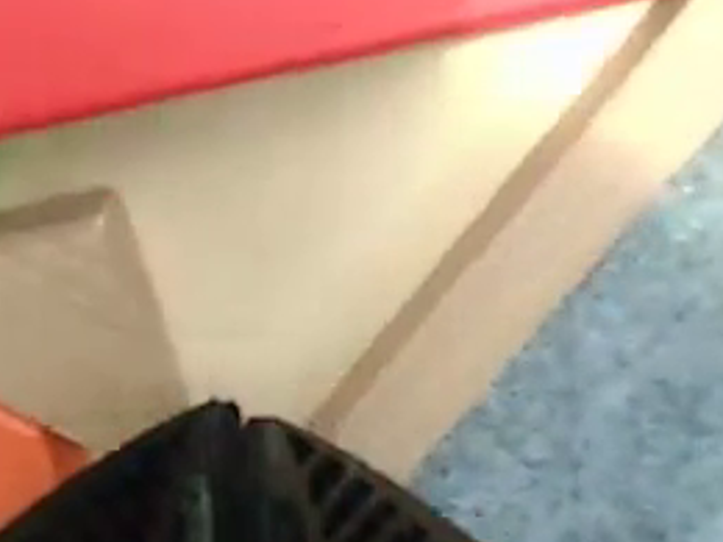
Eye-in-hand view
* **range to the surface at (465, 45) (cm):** 11.7
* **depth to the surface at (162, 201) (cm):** 12.5
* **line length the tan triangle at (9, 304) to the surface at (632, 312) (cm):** 6.5
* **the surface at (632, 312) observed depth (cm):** 13.5
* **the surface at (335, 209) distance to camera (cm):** 12.6
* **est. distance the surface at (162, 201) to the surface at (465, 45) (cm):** 3.4
